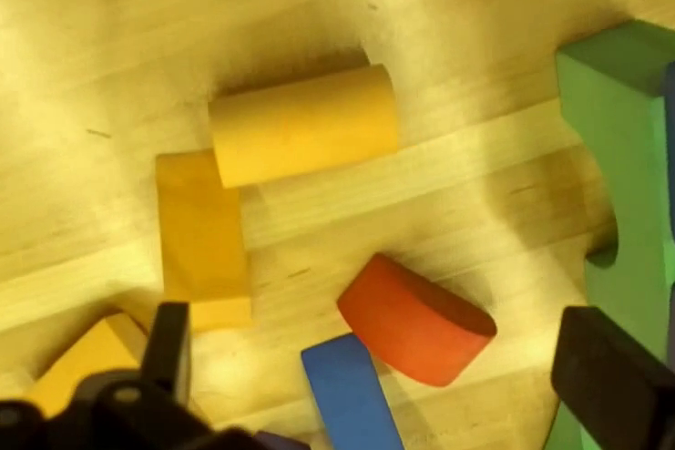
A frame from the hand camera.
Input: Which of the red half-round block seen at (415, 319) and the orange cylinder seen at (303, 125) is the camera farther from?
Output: The red half-round block
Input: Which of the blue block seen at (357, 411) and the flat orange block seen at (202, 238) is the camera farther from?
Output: The blue block
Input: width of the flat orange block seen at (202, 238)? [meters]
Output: About 0.037 meters
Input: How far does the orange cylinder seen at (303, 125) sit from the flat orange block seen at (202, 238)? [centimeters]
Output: About 6.8 centimeters
